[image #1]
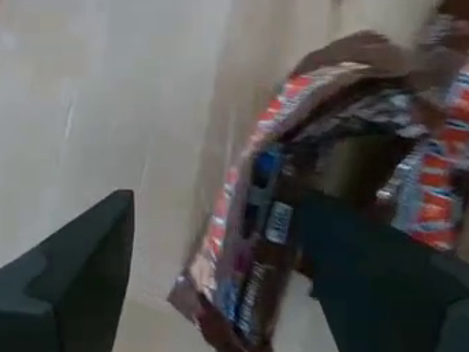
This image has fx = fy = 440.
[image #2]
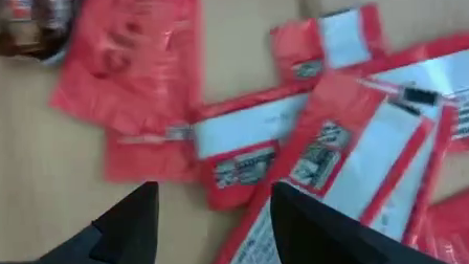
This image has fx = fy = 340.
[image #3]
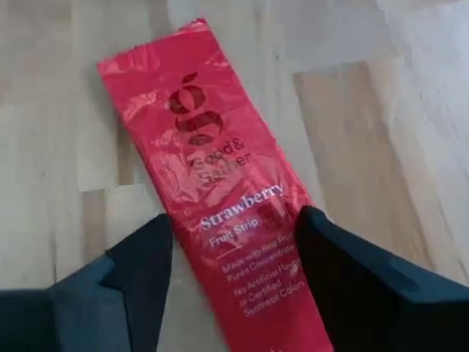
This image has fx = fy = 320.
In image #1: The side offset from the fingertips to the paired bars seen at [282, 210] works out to 16mm to the right.
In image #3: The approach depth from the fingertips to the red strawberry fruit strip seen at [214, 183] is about 10mm.
